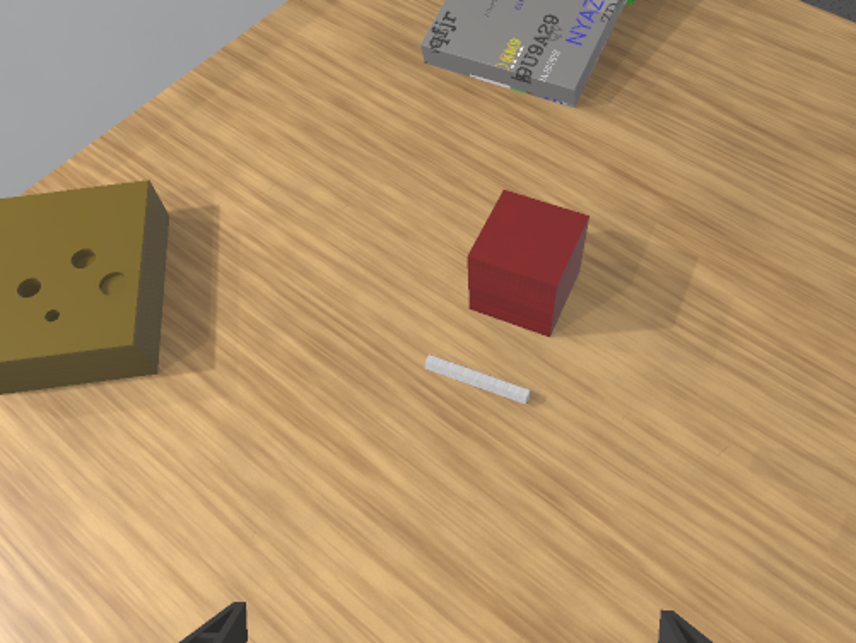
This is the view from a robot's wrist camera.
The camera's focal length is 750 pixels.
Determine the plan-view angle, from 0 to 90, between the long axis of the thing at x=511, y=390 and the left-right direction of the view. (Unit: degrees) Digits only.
24
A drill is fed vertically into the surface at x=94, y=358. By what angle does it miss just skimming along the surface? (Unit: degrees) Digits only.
1
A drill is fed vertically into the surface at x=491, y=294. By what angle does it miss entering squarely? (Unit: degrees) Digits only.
90
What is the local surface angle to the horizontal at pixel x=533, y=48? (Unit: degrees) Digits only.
12
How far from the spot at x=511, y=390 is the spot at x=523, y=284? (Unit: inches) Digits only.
2
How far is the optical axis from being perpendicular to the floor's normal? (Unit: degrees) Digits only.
57
